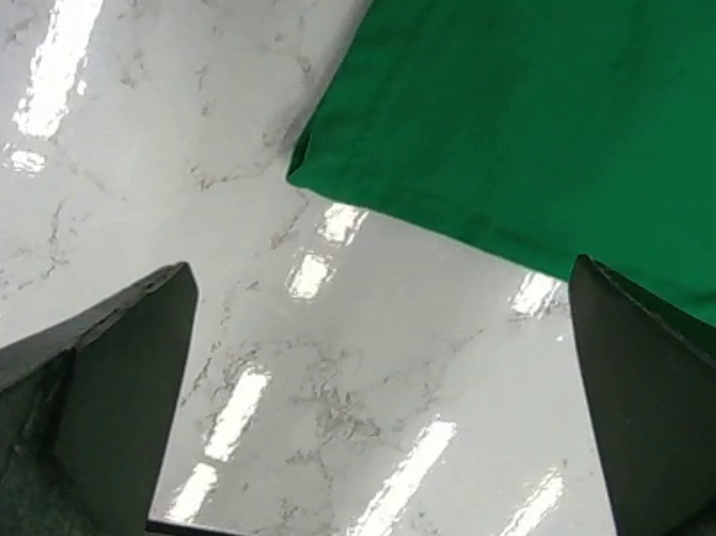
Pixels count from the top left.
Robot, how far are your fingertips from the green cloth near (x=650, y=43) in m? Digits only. 0.131
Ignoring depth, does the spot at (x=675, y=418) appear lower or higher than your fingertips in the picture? lower
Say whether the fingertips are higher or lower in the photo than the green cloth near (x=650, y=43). lower
